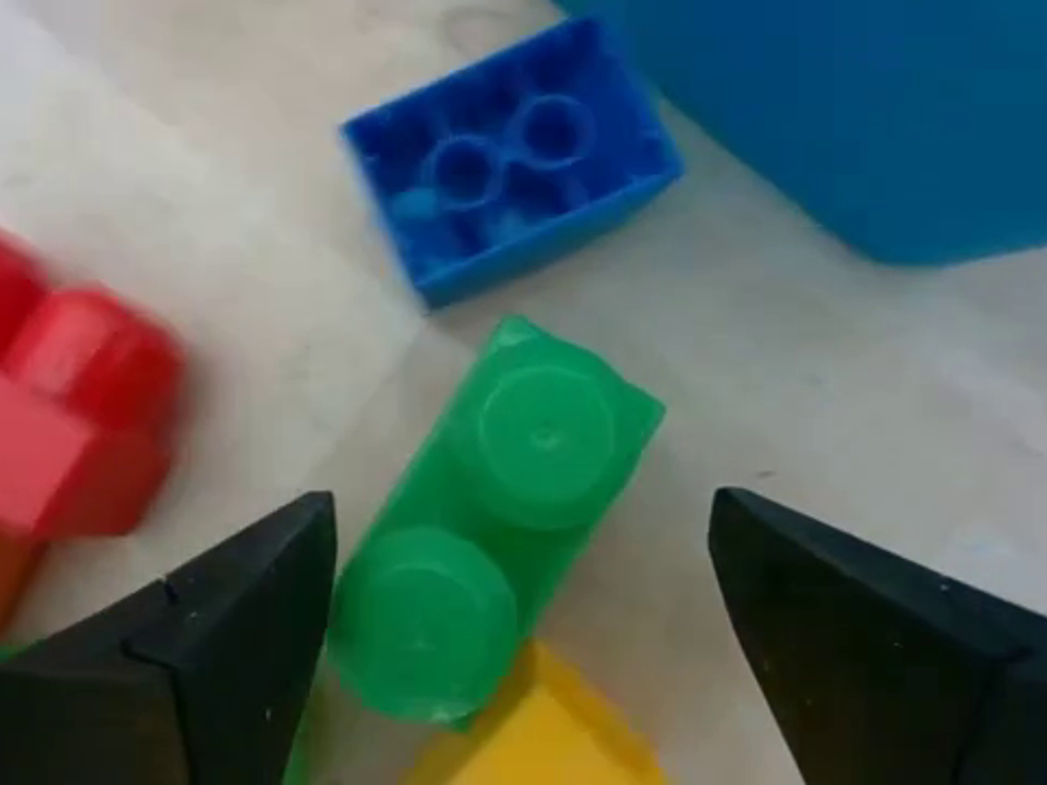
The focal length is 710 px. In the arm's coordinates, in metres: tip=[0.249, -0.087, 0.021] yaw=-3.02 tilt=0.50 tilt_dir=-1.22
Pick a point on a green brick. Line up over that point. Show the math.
Green brick: at (515, 478)
Where the gripper would land: (520, 517)
Error right in the image ~ 0.000 m
Error up in the image ~ 0.006 m
Image right, in the arm's axes = (cos(yaw), sin(yaw)) = (cos(-3.02), sin(-3.02)) = (-0.993, -0.121)
Image up, in the arm's axes = (-sin(yaw), cos(yaw)) = (0.121, -0.993)
Move = error right * image right + error up * image up = 0.000 * (-0.993, -0.121) + 0.006 * (0.121, -0.993) = (0.001, -0.006) m
Goal = tip + move = (0.249, -0.087) + (0.001, -0.006) = (0.250, -0.093) m
Length of the move = sqrt(0.001**2 + (-0.006)**2) = 0.006 m
Lined up already (within 0.02 m)? 0.006 < 0.02, so yes
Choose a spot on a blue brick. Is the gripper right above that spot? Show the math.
Blue brick: at (520, 153)
Where the gripper would land: (520, 517)
Error right in the image ~ 0.000 m
Error up in the image ~ 0.063 m
Image right, in the arm's axes = (cos(yaw), sin(yaw)) = (cos(-3.02), sin(-3.02)) = (-0.993, -0.121)
Image up, in the arm's axes = (-sin(yaw), cos(yaw)) = (0.121, -0.993)
Move = error right * image right + error up * image up = 0.000 * (-0.993, -0.121) + 0.063 * (0.121, -0.993) = (0.008, -0.063) m
Goal = tip + move = (0.249, -0.087) + (0.008, -0.063) = (0.257, -0.150) m
Length of the move = sqrt(0.008**2 + (-0.063)**2) = 0.064 m
Lined up (within 0.02 m)? 0.064 >= 0.02, so no
